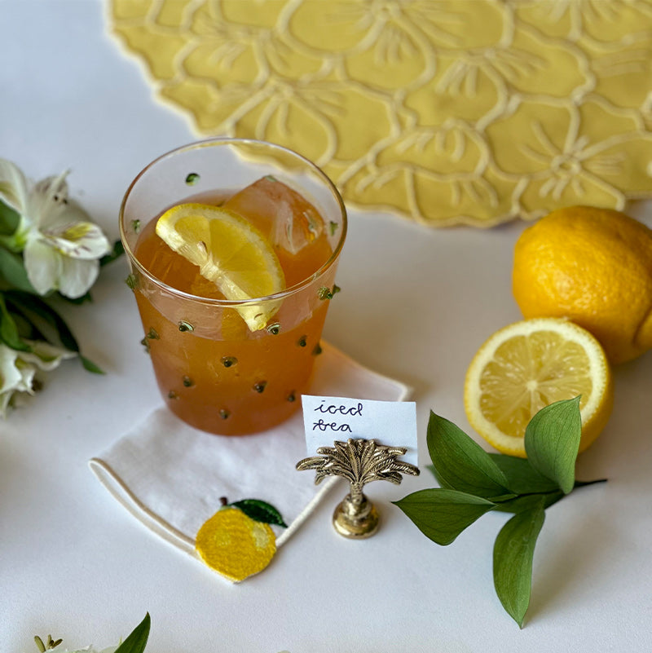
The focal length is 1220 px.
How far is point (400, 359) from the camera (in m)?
0.568
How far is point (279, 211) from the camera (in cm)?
50.6
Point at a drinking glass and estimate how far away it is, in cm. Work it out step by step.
Position in the image: (218, 329)
Edges: (222, 138), (237, 434)
Apparent size = √((237 - 222)² + (434 - 138)²) = 296 px
Real size ≈ 12.2 cm
Distance from the camera = focal length · real size / apparent size = 1220 · 12.2 / 296 = 50.3 cm
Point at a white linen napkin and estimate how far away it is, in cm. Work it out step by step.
Position in the image: (228, 465)
Edges: (118, 500), (409, 392)
Apparent size = √((409 - 118)² + (500 - 392)²) = 310 px
Real size ≈ 13.2 cm
Distance from the camera = focal length · real size / apparent size = 1220 · 13.2 / 310 = 51.9 cm
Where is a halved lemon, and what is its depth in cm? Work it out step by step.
Position in the image: (535, 380)
Edges: (465, 403), (605, 359)
Apparent size = √((605 - 465)² + (403 - 359)²) = 147 px
Real size ≈ 6.2 cm
Distance from the camera = focal length · real size / apparent size = 1220 · 6.2 / 147 = 51.5 cm
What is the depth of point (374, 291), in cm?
59.6
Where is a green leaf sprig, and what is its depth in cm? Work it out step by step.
Position in the image: (500, 491)
Edges: (448, 544), (575, 397)
Apparent size = √((575 - 448)² + (544 - 397)²) = 194 px
Real size ≈ 7.5 cm
Distance from the camera = focal length · real size / apparent size = 1220 · 7.5 / 194 = 47.2 cm
